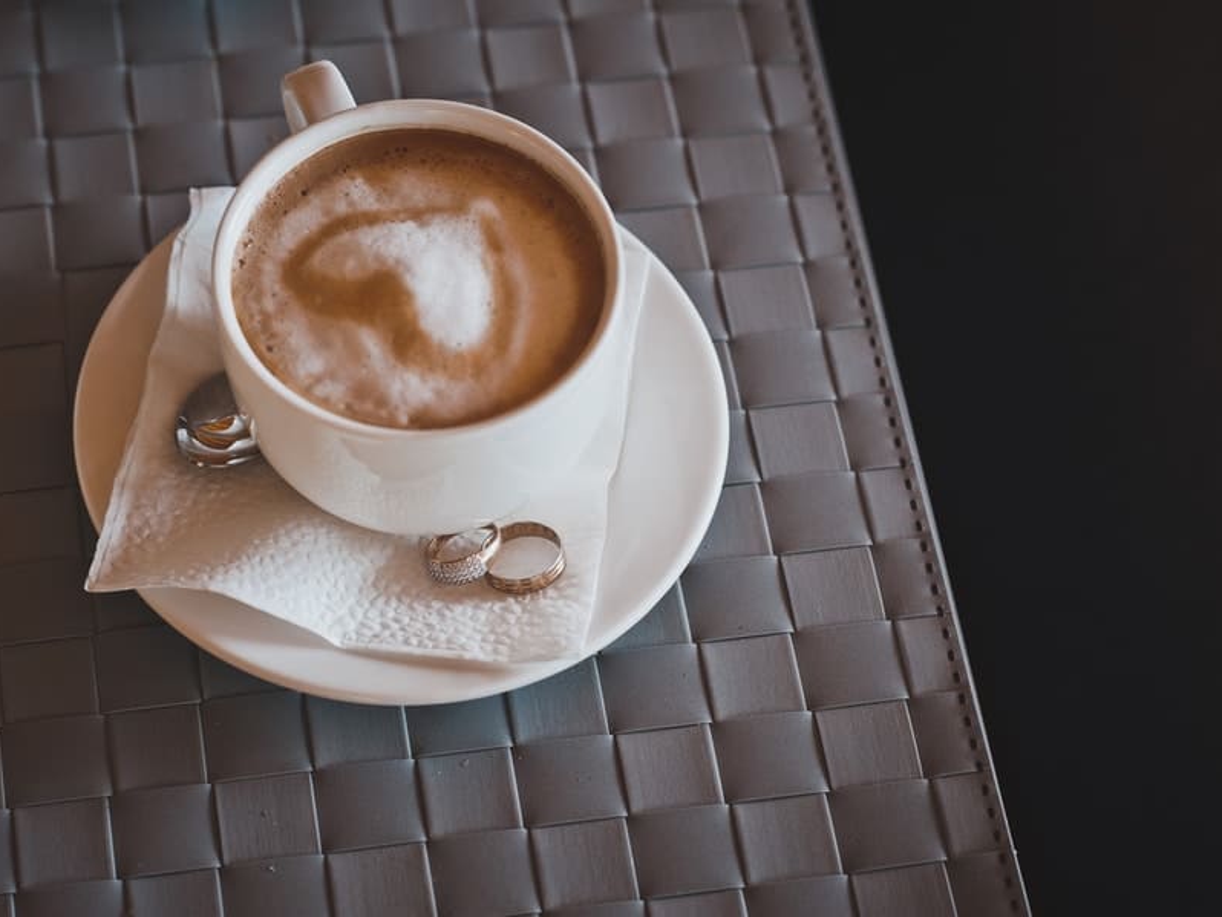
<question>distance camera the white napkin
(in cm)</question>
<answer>46.1 centimetres</answer>
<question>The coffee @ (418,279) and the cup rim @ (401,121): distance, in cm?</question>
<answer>4.4 centimetres</answer>
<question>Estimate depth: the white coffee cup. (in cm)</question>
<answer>42.6 centimetres</answer>
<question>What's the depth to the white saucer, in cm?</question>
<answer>47.6 centimetres</answer>
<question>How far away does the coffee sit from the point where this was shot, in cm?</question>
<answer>44.1 centimetres</answer>
